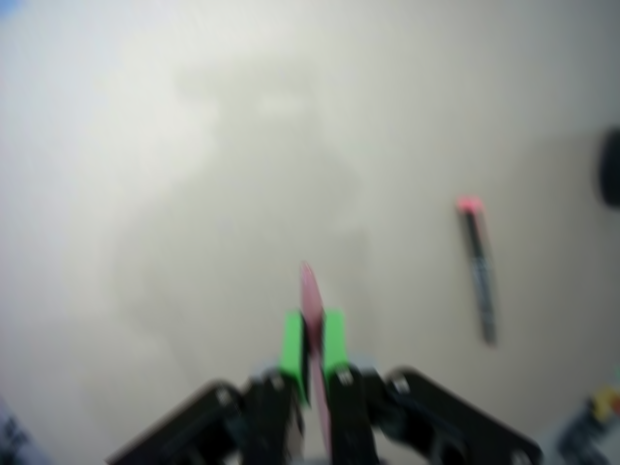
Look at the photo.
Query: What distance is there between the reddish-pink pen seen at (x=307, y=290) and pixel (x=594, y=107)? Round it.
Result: Approximately 29 cm.
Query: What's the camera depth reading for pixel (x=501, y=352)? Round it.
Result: It's 28 cm away.
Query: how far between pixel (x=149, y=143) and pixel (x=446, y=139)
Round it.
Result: Straight line: 19 cm.
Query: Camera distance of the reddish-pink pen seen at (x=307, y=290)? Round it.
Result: About 15 cm from the camera.
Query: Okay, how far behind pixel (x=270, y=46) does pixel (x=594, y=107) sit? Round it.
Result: I'd say 4 cm.
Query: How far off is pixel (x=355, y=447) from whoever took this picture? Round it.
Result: It's 8 cm away.
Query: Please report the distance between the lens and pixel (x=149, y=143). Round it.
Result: 19 cm from the camera.
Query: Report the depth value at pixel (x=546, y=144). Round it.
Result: Approximately 22 cm.
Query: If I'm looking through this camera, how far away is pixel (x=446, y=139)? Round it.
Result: It's roughly 21 cm from the lens.
